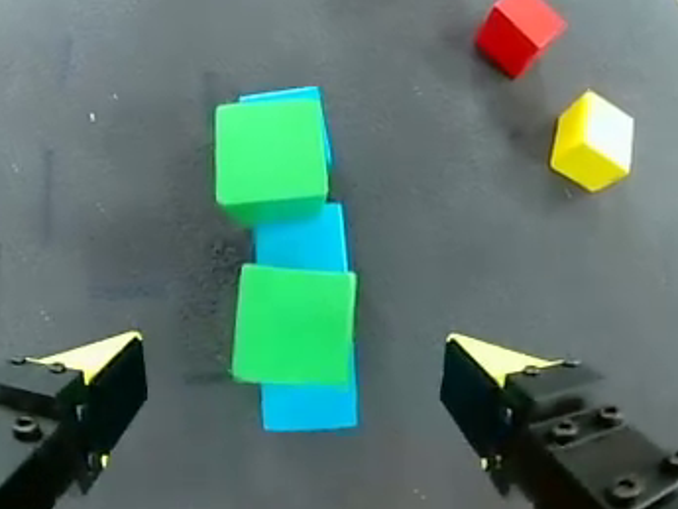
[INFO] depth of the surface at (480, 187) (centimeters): 18
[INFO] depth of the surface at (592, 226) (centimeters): 18
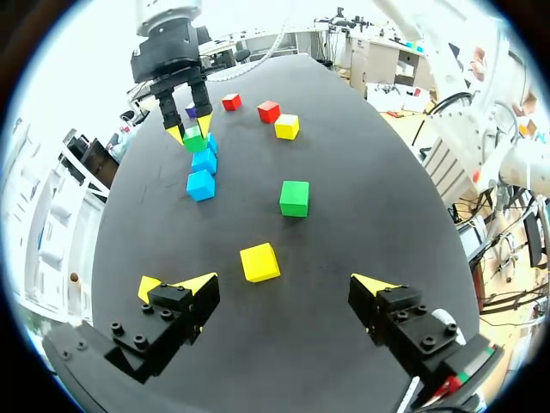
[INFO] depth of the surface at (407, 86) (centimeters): 138
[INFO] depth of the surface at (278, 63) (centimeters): 51
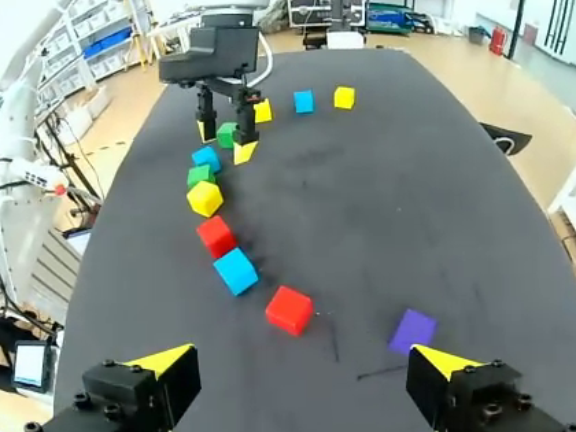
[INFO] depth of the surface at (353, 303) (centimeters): 27
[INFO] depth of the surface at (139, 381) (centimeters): 6
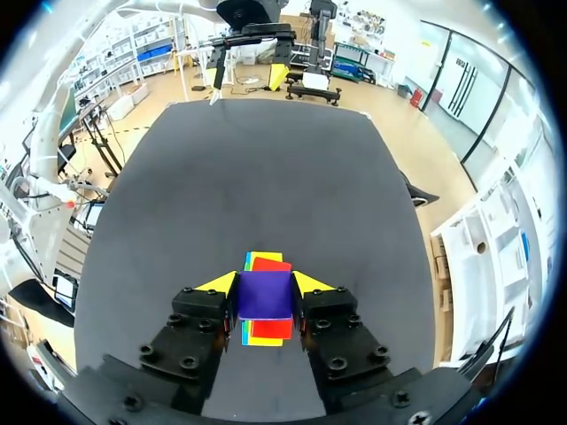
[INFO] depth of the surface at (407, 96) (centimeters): 296
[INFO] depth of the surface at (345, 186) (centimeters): 34
